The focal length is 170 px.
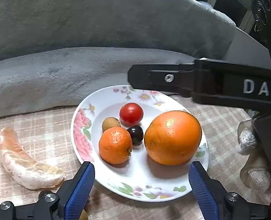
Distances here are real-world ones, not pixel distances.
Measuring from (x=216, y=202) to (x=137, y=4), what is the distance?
0.889 feet

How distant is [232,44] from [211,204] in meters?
0.475

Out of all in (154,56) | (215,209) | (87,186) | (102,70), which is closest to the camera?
(215,209)

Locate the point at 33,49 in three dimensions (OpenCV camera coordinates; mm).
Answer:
(-152, -91, 203)

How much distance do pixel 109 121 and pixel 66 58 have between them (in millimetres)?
111

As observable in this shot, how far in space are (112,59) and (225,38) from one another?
0.304 m

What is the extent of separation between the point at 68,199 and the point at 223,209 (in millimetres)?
78

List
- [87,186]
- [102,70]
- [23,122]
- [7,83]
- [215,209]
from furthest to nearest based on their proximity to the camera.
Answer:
[102,70] → [23,122] → [7,83] → [87,186] → [215,209]

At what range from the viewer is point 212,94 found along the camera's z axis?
0.069 metres

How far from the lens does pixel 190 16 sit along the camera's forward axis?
28.1 cm

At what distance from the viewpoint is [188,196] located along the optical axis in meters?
0.182

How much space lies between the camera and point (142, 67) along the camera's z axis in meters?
0.112

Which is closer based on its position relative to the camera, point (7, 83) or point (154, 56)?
point (7, 83)

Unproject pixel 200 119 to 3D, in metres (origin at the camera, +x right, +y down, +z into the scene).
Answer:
(0.127, 0.017, 0.307)

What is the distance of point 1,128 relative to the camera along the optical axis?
0.176m

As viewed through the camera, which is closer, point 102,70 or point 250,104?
point 250,104

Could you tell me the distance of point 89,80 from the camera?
0.239 metres

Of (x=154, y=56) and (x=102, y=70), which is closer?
(x=102, y=70)

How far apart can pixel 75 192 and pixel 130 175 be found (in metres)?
0.107

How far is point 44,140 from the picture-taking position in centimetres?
18.8

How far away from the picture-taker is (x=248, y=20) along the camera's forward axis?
1.374 meters

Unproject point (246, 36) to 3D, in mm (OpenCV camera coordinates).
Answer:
(342, -238, 402)

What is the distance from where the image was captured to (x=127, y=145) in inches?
6.78
